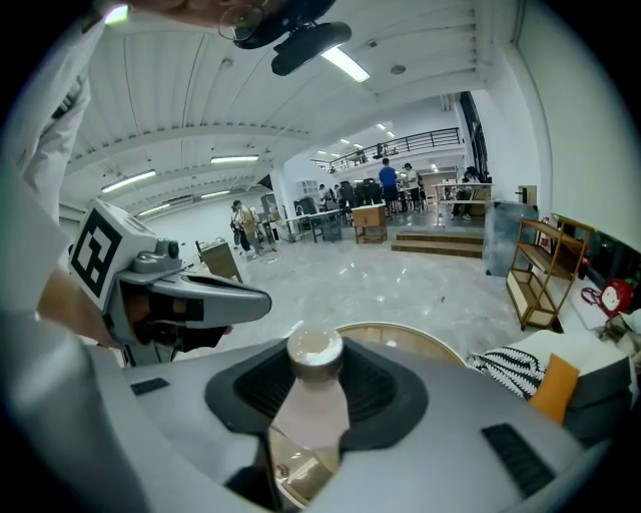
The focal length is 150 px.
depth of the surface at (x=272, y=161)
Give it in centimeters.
425.9 cm
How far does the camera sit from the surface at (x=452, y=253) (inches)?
69.5 in
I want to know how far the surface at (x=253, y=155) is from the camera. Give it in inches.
118.5 in
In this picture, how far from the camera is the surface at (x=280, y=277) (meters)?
2.304 m
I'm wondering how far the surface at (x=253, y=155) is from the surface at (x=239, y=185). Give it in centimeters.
258.0 cm
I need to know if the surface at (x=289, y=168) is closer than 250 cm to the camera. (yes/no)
no
